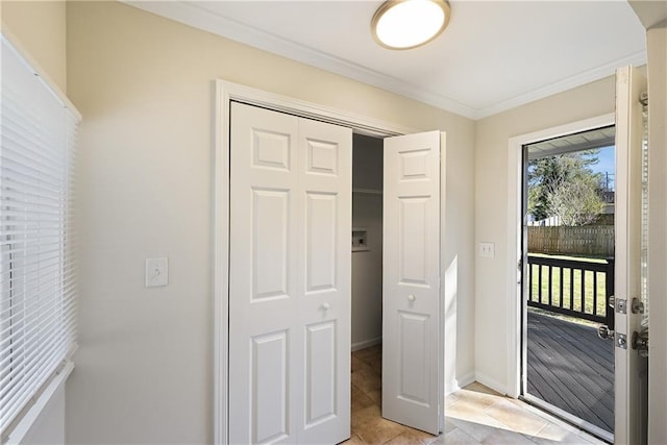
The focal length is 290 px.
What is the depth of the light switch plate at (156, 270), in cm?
132.9
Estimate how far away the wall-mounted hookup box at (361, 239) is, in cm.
344.7
